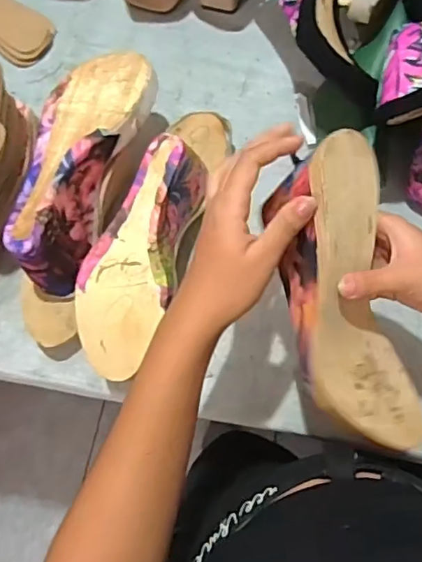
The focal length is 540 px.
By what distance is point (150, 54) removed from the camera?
0.638m

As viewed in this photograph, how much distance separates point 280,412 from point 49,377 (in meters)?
0.233

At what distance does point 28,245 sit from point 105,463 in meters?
0.213

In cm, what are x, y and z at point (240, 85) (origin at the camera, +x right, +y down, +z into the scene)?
(3.6, -22.9, 62.2)

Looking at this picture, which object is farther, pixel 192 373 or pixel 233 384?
pixel 233 384

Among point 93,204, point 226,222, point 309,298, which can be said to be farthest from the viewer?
point 93,204

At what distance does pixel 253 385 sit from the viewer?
0.541m

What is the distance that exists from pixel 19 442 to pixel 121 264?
107.7cm

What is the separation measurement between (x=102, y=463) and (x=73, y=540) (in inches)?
1.76

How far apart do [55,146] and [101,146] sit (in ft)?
0.129

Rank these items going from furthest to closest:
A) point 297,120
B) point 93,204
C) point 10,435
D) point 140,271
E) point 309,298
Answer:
point 10,435
point 297,120
point 93,204
point 140,271
point 309,298

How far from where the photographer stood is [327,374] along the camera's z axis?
378 mm

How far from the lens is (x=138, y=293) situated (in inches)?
18.08

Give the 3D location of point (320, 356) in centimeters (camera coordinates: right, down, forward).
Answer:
(7.8, 5.3, 37.6)

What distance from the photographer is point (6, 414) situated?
54.18 inches

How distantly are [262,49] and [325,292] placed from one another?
1.277 feet

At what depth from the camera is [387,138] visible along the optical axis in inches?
22.54

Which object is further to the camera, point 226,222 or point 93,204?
point 93,204

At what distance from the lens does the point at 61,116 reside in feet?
1.664

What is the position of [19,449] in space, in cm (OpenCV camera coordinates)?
(-45.3, 40.3, 138.9)

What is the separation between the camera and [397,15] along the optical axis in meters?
0.535

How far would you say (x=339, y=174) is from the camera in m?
0.343

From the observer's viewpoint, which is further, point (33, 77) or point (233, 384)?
point (33, 77)
